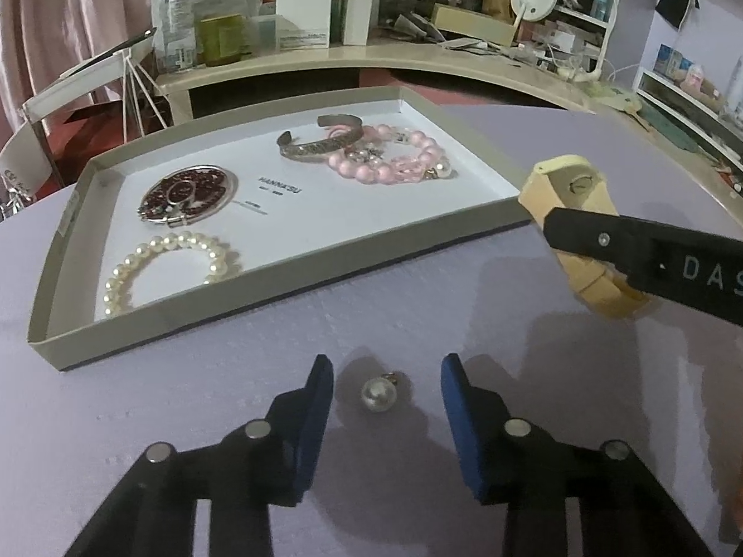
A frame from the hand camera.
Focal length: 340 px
From the small silver pearl pendant near (378, 394), how far is the tray near (298, 228)? Round it.
=> The distance from the small silver pearl pendant near (378, 394) to the tray near (298, 228) is 11 centimeters.
Need depth of the tray from the camera. Round it.
=> From where the picture was taken, the tray is about 19 centimeters away.
is the small silver pearl pendant near (378, 394) thinner than 2.4 centimeters across
Answer yes or no.
=> Yes
